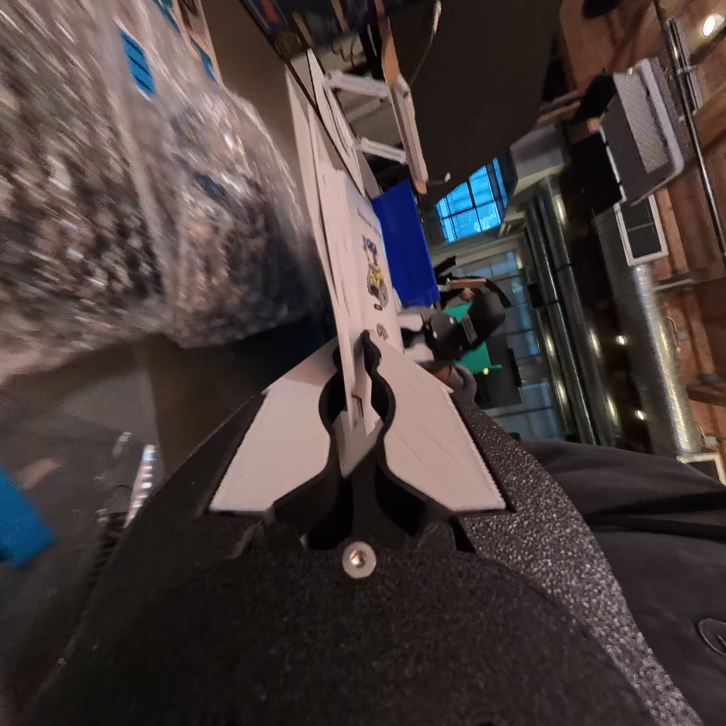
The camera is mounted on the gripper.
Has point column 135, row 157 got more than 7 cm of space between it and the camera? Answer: yep
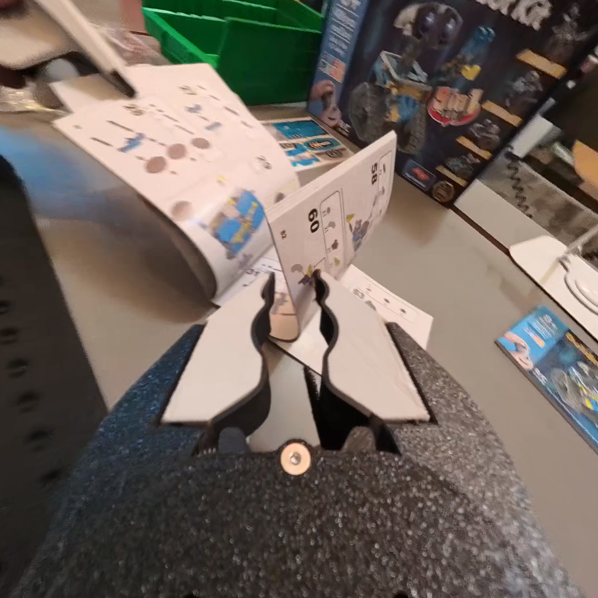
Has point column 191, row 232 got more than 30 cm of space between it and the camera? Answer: nope
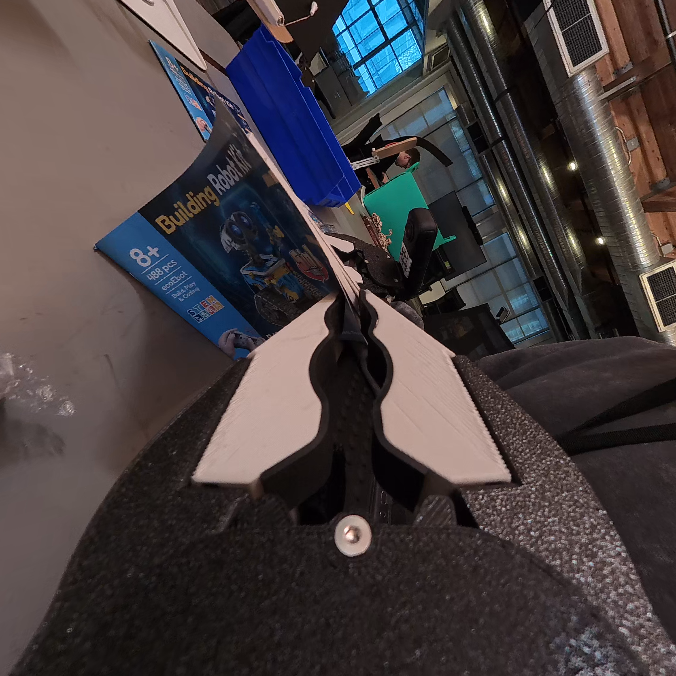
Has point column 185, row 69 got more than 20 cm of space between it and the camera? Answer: yep
